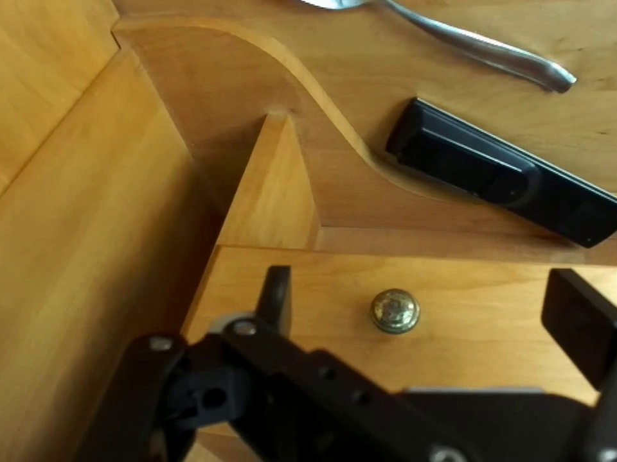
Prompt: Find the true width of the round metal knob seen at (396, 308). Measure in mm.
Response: 22 mm

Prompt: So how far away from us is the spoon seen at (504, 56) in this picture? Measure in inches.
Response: 12.1 in

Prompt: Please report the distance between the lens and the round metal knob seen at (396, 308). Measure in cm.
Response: 20.7 cm

